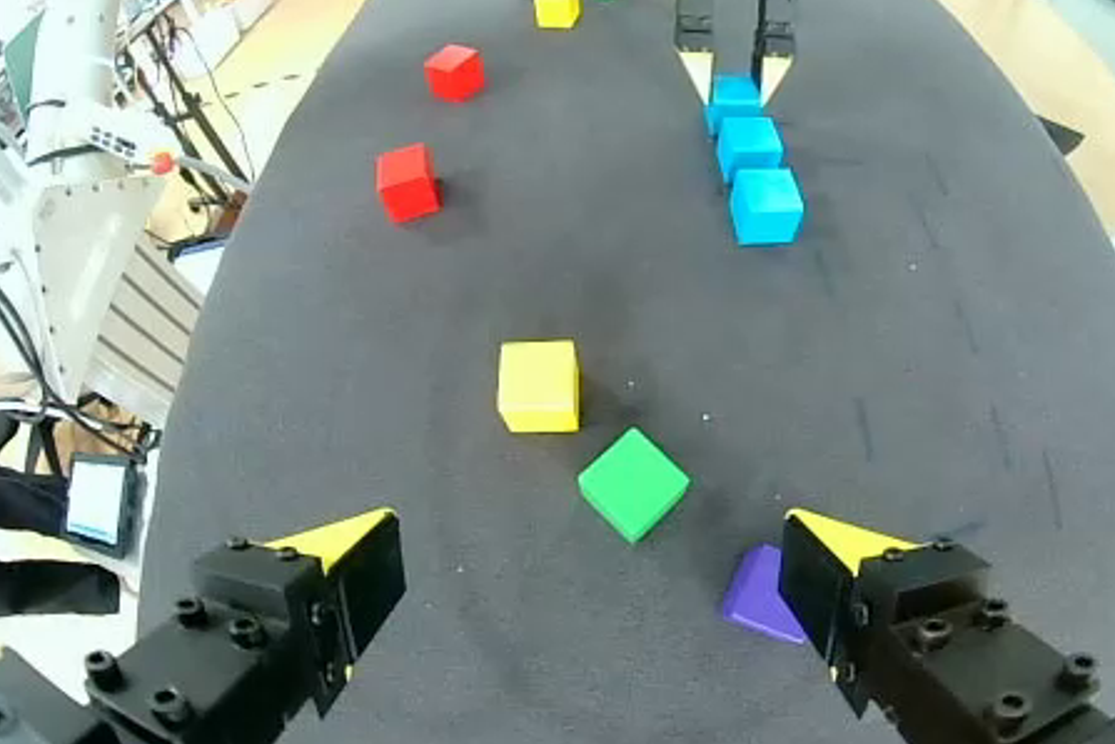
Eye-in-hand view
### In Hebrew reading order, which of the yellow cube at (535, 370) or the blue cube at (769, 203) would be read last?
The yellow cube

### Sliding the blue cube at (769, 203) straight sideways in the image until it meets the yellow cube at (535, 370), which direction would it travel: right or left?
Left

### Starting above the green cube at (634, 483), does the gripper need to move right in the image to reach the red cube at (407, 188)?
No

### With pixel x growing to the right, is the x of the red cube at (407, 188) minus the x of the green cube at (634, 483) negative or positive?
Negative

